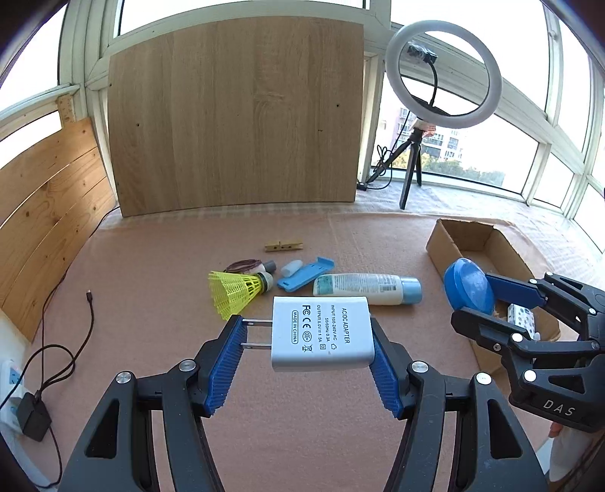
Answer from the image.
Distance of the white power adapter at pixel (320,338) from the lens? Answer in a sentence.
The camera is 3.7 inches from the white power adapter at pixel (320,338).
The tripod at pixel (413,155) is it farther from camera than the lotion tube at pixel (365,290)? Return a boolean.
true
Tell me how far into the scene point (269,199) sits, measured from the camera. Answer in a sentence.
Its depth is about 18.4 inches.
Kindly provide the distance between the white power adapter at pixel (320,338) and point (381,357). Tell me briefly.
1.1 inches
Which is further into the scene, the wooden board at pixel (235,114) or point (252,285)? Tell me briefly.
The wooden board at pixel (235,114).
